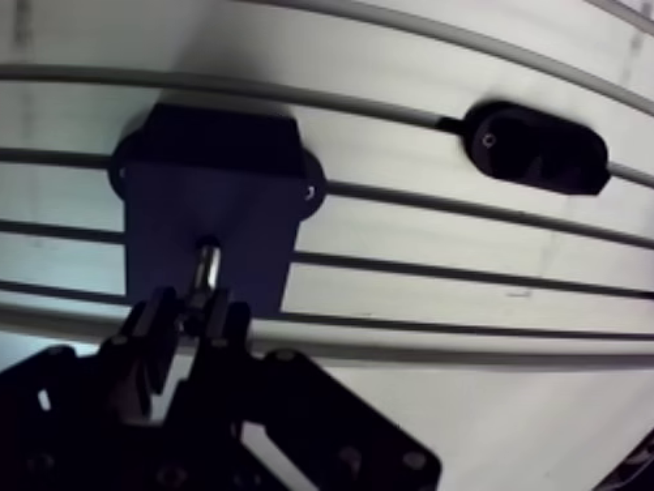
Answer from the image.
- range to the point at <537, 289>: 13.9 in.
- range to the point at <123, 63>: 8.8 in.
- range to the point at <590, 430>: 18.8 in.
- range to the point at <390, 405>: 15.3 in.
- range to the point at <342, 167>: 10.9 in.
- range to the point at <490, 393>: 15.8 in.
